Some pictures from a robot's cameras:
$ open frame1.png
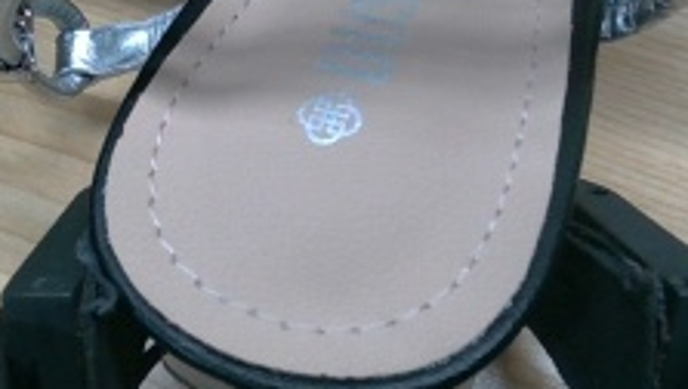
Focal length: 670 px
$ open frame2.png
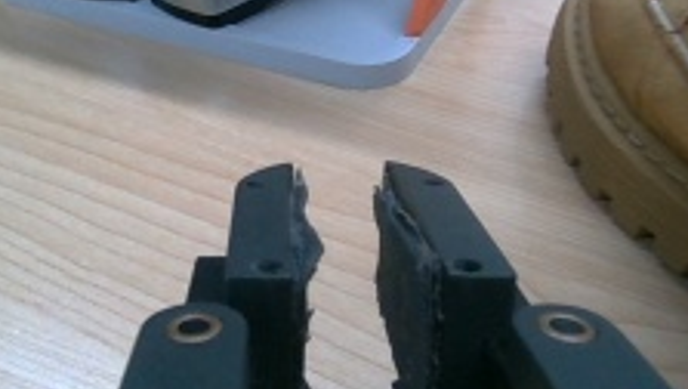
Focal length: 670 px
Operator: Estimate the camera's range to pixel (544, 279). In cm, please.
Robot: 20.9 cm
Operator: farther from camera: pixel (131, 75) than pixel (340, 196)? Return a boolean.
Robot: true
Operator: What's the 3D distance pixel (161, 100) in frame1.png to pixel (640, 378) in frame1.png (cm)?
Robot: 5.8 cm
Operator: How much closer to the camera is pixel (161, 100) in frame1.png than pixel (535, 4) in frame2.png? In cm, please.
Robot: 26.3 cm
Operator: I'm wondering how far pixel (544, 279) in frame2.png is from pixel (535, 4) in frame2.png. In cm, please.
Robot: 17.7 cm
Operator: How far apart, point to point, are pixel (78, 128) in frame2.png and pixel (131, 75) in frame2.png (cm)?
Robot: 4.0 cm
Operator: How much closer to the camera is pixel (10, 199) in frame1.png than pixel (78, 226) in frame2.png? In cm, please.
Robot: 9.0 cm
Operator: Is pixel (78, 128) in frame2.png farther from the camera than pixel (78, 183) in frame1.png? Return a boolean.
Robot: true
